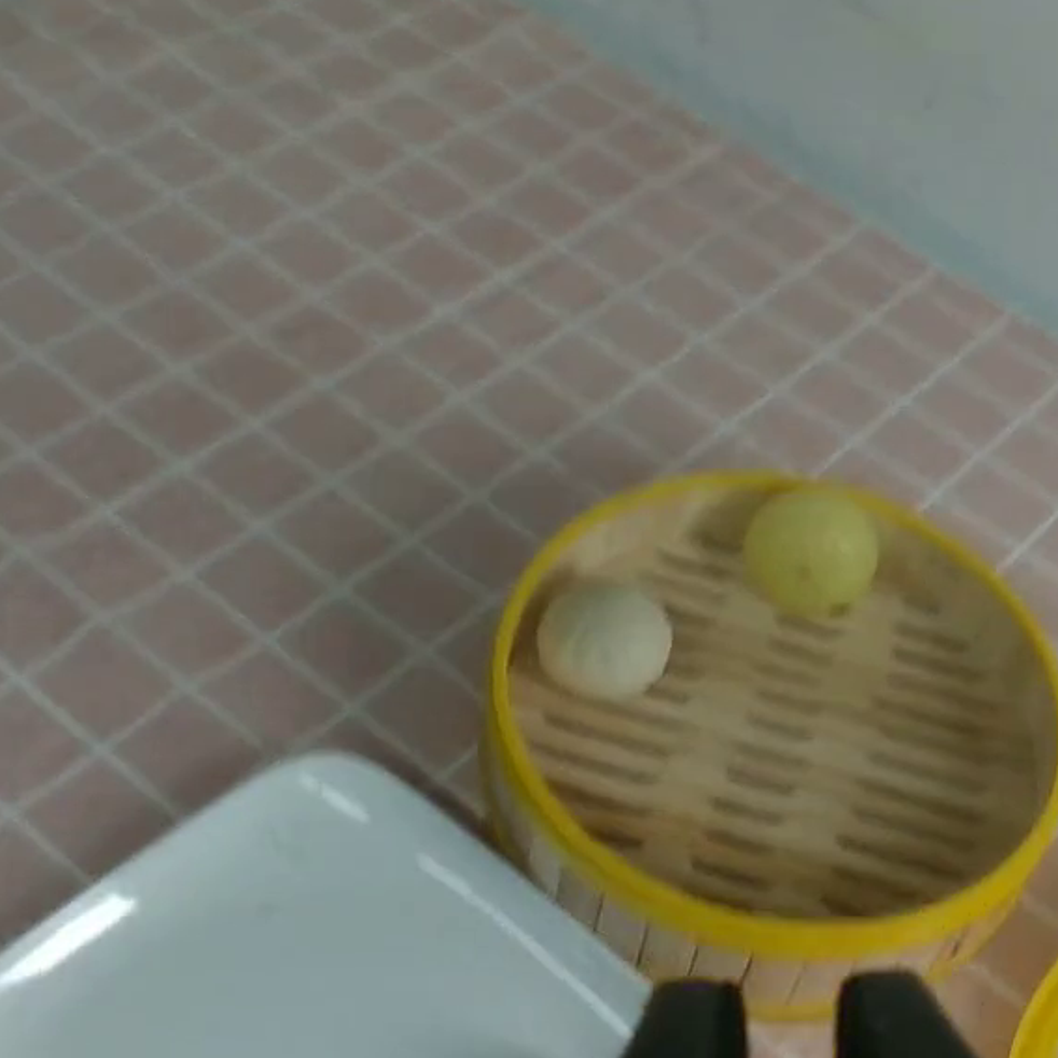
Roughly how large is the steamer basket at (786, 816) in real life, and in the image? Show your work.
Real size ≈ 22.1 cm
Edges: (524, 573), (1011, 898)
Size in the image = sqrt((1011 - 524)^2 + (898 - 573)^2) = 585 px
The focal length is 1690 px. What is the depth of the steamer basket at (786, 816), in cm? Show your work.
Depth = focal length * real size / size in the image = 1690 * 22.1 / 585 = 63.8 cm
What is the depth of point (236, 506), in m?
0.729
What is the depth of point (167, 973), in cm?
58.8
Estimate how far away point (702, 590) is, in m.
0.701
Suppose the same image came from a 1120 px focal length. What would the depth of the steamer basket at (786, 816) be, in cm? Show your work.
Depth = focal length * real size / size in the image = 1120 * 22.1 / 585 = 42.3 cm
